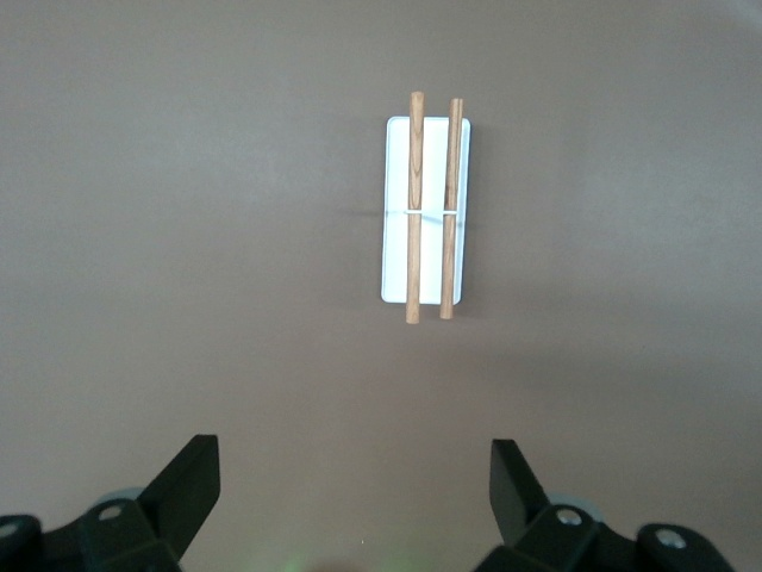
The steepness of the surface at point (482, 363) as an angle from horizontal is 0 degrees.
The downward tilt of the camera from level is 81 degrees.
